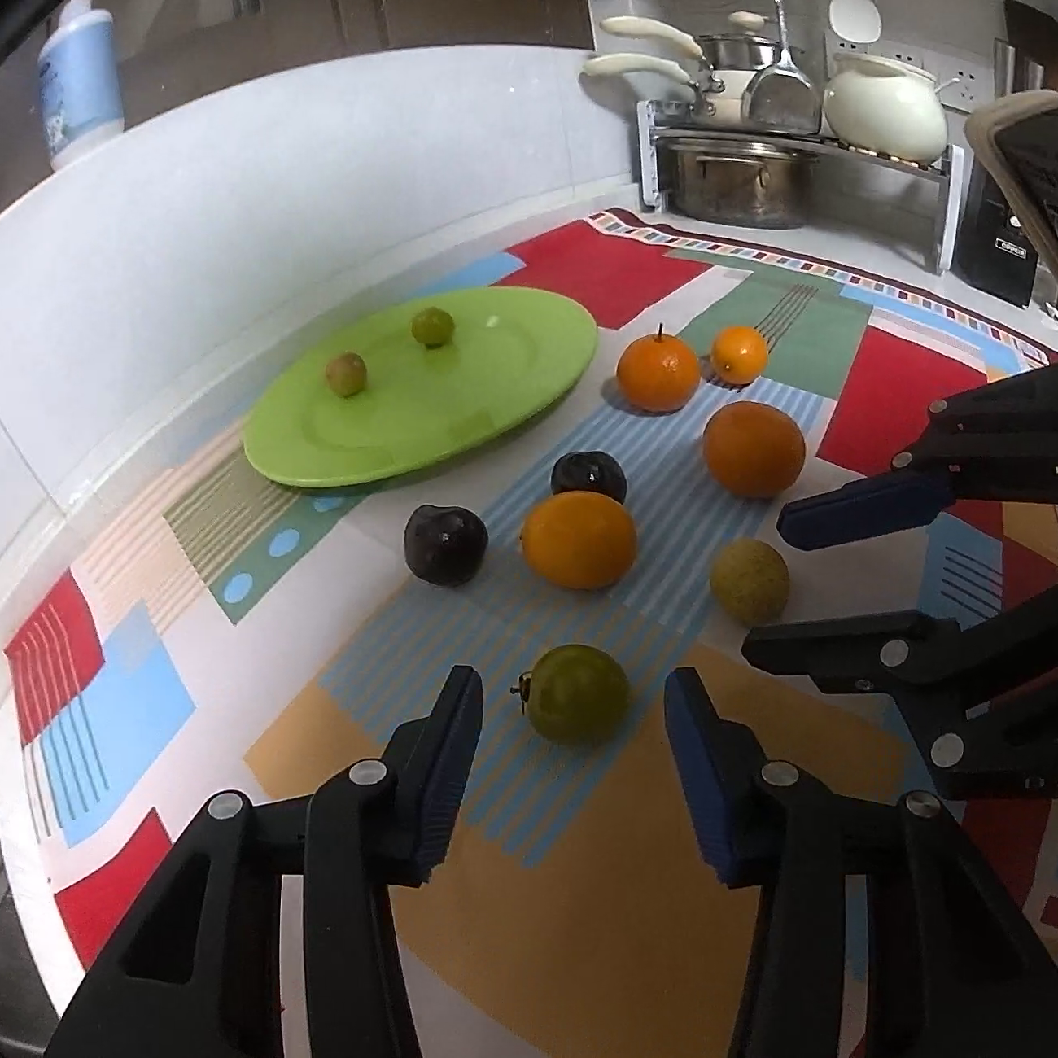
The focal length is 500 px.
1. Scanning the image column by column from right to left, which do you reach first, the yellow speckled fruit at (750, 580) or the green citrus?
the yellow speckled fruit
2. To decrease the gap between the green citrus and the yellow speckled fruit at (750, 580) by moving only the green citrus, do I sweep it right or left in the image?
right
